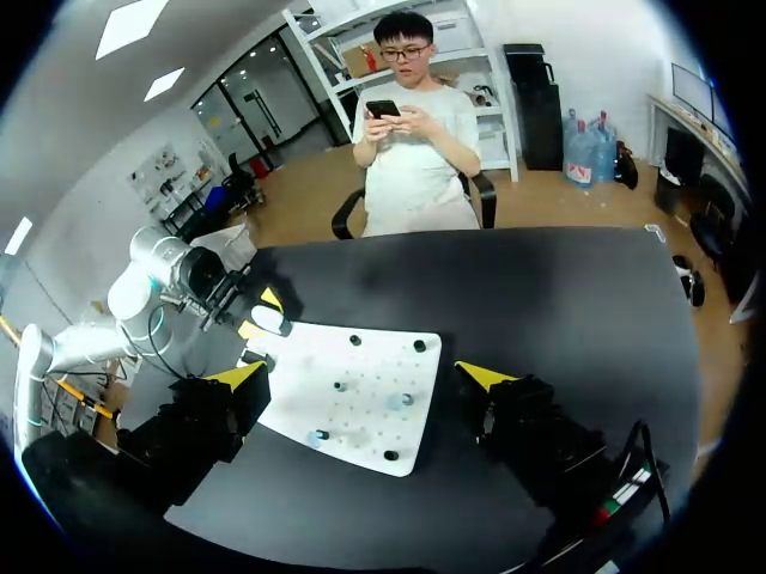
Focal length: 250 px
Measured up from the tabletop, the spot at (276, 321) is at 0.04 m.
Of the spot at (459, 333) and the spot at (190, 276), the spot at (190, 276) is higher.
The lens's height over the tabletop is 0.26 m.
